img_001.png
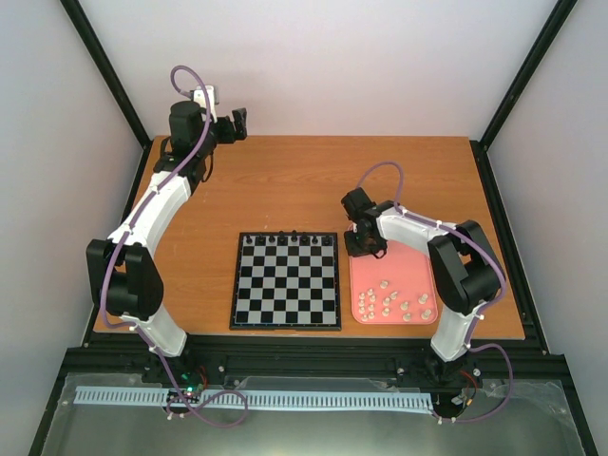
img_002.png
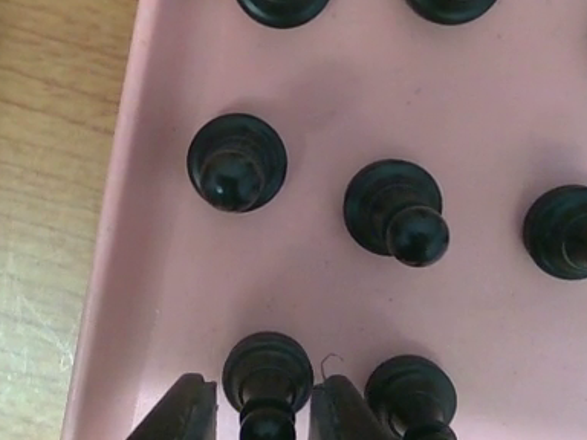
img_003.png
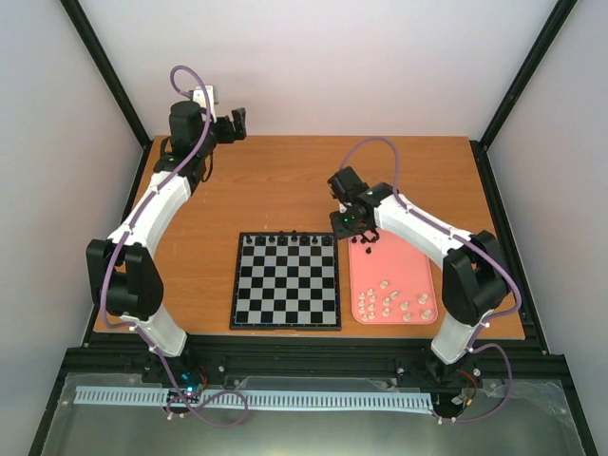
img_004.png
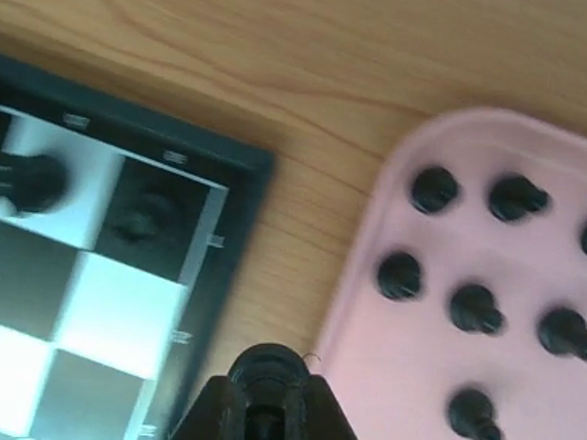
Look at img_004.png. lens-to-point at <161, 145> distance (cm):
18
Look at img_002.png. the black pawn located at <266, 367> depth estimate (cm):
10
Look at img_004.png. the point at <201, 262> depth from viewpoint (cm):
18
